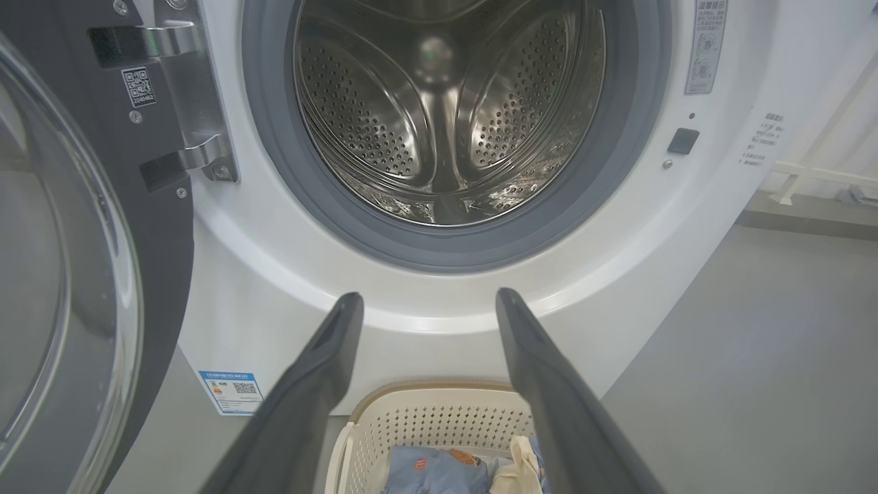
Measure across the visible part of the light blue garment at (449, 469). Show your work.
Actual size: about 12.1 cm
Endpoints: (389, 469), (486, 469)
Apparent size = 486 - 389 = 97 px
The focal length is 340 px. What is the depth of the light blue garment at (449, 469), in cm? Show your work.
Depth = focal length * actual size / apparent size = 340 * 12.1 / 97 = 42.4 cm
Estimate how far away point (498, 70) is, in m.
0.53
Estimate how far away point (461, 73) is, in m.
0.54
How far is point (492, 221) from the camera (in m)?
0.37
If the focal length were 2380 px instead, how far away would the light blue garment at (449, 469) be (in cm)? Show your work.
Depth = focal length * actual size / apparent size = 2380 * 12.1 / 97 = 296.9 cm
